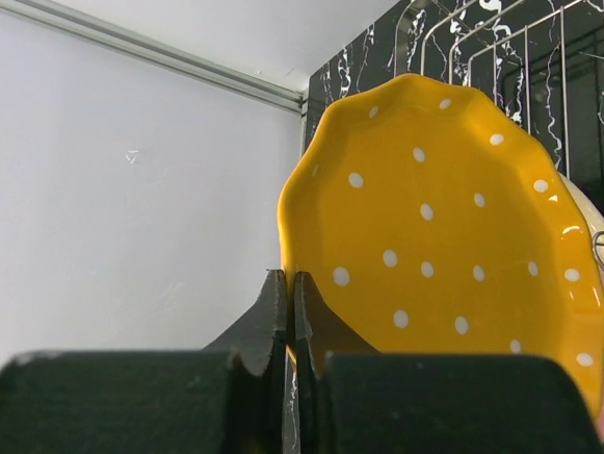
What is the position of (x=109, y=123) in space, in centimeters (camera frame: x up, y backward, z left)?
(16.9, -65.8, 31.4)

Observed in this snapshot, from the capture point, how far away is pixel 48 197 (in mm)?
602

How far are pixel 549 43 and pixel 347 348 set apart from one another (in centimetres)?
40.6

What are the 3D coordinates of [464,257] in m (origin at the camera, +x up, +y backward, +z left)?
(-0.015, -0.206, -0.082)

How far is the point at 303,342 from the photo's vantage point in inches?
3.33

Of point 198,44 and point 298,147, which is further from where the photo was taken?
point 298,147

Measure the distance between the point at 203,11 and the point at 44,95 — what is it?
0.904ft

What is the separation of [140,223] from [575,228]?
604mm

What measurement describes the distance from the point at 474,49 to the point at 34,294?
65.8 centimetres

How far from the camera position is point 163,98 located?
70.9 cm

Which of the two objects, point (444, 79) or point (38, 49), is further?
point (38, 49)

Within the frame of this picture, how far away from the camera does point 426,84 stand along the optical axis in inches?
7.99

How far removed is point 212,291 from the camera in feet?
2.338

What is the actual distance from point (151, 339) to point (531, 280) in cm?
58.5

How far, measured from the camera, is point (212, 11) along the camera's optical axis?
2.015 feet

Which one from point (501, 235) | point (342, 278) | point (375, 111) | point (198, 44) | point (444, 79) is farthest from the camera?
point (198, 44)

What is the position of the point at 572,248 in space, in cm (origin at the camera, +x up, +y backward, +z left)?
(-1.2, -23.2, -15.4)

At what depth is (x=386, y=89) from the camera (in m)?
0.190

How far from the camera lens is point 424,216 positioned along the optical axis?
0.648ft

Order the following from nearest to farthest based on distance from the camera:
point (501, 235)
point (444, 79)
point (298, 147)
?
point (501, 235) → point (444, 79) → point (298, 147)

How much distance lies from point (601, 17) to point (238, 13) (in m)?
0.467

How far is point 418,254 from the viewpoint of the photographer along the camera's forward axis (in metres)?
0.190
